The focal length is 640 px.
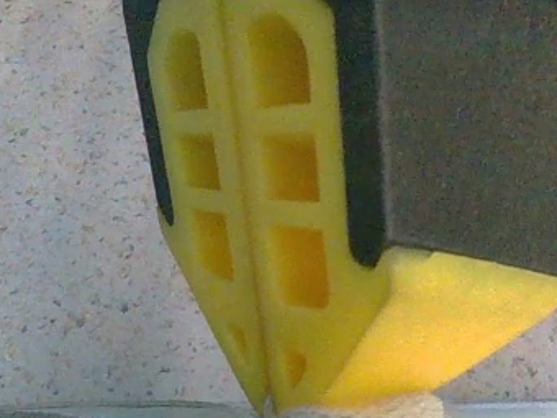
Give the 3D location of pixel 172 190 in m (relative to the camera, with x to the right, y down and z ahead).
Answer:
(-0.016, -0.003, 0.098)

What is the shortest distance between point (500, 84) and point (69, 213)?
0.760ft

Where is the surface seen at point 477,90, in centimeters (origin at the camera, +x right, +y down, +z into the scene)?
(2.1, -1.2, 6.8)

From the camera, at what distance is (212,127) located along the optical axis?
0.283ft

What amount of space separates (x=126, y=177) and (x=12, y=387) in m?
0.100

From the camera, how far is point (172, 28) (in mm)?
87

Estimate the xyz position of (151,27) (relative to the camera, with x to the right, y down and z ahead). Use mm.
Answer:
(-18, -26, 93)

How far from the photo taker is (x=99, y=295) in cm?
24.7

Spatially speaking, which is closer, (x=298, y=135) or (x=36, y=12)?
(x=298, y=135)

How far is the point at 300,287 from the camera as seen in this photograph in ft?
0.265

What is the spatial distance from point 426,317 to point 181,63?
0.048 metres

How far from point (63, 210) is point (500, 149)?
23.3 centimetres

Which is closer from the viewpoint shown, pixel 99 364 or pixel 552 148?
pixel 552 148

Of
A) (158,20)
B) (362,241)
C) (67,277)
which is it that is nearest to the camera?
(362,241)

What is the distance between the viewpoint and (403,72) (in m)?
0.062

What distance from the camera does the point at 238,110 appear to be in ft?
0.262

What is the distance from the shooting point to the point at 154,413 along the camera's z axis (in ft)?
0.419

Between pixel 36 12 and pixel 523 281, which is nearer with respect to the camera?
pixel 523 281

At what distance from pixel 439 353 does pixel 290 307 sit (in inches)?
0.77

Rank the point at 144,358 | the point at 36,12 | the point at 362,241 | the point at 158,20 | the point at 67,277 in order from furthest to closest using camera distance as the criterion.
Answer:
the point at 36,12 > the point at 67,277 > the point at 144,358 > the point at 158,20 > the point at 362,241

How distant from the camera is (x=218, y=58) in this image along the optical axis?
8.1 centimetres

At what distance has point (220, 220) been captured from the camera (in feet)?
0.312

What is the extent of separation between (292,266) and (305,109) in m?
0.021
